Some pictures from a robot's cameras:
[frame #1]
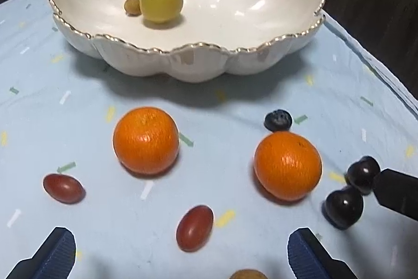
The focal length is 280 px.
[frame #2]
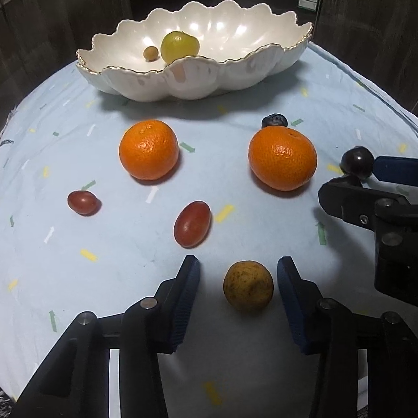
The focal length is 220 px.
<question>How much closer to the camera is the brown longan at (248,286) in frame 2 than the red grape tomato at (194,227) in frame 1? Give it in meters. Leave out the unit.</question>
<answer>0.056</answer>
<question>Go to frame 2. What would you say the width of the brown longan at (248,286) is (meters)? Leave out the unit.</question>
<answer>0.025</answer>
